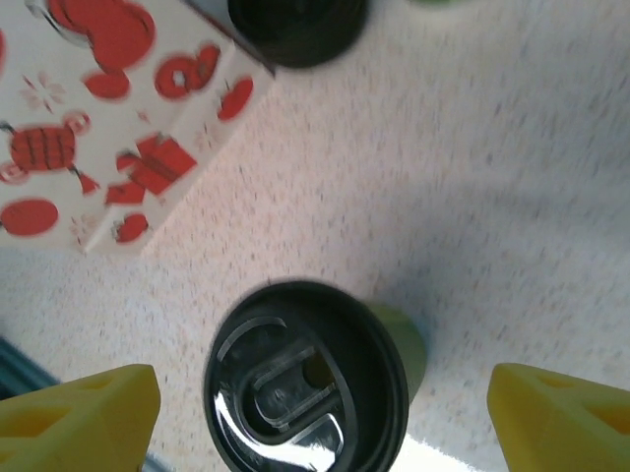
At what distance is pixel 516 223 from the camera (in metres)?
0.22

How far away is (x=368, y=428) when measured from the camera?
5.04 inches

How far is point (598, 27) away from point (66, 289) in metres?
0.51

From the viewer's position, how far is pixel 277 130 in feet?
1.01

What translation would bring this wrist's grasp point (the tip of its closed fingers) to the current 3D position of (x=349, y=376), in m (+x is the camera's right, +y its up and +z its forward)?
(0.010, -0.012, 0.037)

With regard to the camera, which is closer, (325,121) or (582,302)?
(582,302)

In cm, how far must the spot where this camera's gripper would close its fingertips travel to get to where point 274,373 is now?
5.7

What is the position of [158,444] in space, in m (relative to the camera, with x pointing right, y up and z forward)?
(-0.135, -0.176, 0.327)

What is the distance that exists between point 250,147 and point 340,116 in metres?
0.08

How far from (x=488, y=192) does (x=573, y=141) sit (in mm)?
51

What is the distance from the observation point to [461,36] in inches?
9.72

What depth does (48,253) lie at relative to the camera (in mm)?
439

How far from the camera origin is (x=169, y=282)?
13.50 inches

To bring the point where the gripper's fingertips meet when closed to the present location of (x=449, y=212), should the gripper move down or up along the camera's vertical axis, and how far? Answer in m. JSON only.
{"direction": "up", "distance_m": 0.051}

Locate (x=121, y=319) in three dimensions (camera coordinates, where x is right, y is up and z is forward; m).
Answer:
(-0.187, -0.076, 0.367)

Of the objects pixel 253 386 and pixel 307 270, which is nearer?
pixel 253 386

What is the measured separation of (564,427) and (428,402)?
0.18 m

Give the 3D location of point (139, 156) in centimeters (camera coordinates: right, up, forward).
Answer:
(-13.2, 6.2, 28.5)

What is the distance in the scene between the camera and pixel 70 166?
0.26m

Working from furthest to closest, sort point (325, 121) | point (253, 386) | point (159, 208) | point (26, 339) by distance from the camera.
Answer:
point (26, 339) > point (159, 208) > point (325, 121) > point (253, 386)

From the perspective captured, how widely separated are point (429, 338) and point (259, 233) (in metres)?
0.15

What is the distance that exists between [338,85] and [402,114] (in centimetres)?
5.8

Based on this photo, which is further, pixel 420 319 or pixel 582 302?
pixel 420 319

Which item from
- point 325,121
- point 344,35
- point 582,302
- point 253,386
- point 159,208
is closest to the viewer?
point 253,386

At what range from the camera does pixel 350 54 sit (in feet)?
0.93

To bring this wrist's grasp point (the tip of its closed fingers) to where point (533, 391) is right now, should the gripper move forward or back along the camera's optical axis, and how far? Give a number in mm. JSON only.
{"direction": "back", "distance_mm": 18}

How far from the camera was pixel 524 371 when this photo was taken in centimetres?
8.2
